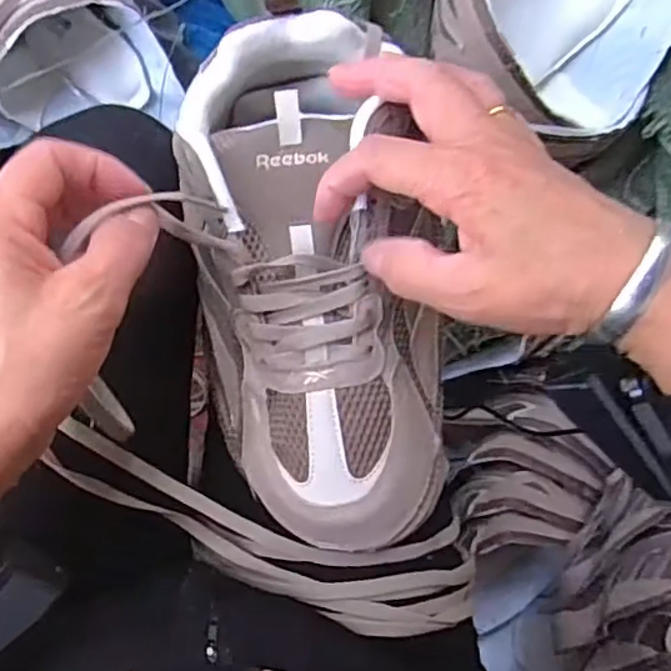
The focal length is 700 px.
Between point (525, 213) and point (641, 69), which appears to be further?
point (641, 69)

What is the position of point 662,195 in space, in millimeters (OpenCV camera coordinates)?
(279, -119, 632)

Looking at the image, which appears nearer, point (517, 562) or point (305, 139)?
point (305, 139)

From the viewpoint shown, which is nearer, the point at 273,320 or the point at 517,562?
the point at 273,320

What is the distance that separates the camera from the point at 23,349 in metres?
0.228

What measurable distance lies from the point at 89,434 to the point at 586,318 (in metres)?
0.231

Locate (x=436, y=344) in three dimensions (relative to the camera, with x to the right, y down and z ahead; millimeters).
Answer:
(51, 5, 366)

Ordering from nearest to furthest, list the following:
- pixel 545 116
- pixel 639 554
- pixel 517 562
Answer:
pixel 545 116, pixel 639 554, pixel 517 562

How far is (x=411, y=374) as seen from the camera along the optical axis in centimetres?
34.9

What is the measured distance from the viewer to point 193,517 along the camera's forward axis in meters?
0.357

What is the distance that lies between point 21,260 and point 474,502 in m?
0.592

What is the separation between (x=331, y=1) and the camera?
0.508 metres

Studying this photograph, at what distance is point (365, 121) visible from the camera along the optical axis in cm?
30.3

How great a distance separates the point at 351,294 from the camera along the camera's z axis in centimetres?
32.1

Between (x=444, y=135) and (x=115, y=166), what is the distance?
134 mm

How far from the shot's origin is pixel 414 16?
1.839 ft

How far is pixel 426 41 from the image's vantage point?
1.895ft

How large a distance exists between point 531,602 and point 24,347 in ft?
2.408

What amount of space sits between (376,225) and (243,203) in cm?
6.4

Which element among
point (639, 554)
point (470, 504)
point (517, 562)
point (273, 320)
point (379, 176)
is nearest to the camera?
point (379, 176)

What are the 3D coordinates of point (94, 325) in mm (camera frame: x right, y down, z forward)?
(-87, -3, 244)

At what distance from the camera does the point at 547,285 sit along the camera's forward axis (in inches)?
10.06

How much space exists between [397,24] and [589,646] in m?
0.574
